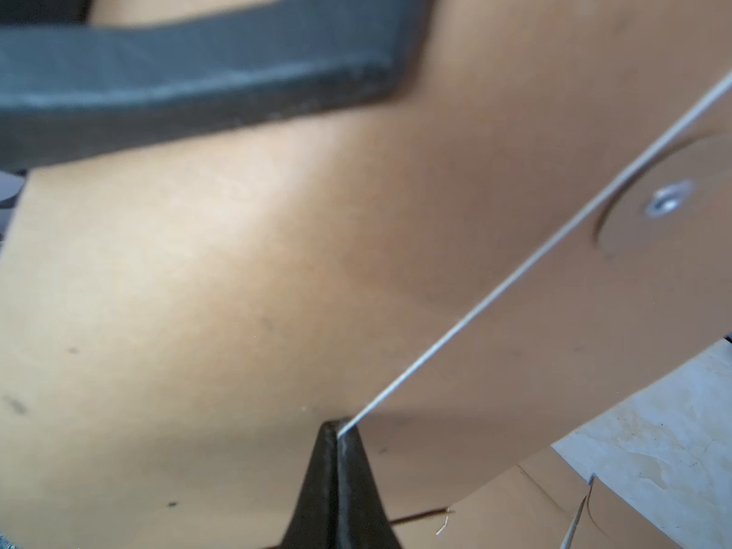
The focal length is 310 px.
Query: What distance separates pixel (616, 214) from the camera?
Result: 67 millimeters
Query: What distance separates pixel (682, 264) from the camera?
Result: 84 millimeters
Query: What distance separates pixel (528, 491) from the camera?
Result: 377 millimeters
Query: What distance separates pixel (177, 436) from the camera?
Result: 78 millimeters
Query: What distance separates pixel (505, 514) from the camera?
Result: 364 millimeters
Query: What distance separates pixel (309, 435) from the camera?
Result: 93 millimeters
